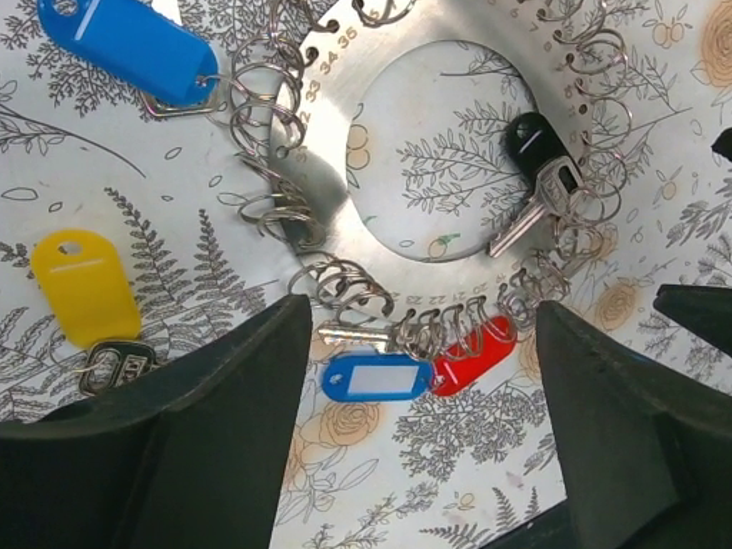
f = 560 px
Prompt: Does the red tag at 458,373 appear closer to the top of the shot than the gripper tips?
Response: No

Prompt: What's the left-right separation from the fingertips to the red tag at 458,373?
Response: Right 0.6 inches

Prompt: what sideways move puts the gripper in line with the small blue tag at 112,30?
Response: Left 3.5 inches

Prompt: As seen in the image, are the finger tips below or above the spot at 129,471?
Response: Above

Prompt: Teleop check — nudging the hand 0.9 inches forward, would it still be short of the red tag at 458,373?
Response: Yes

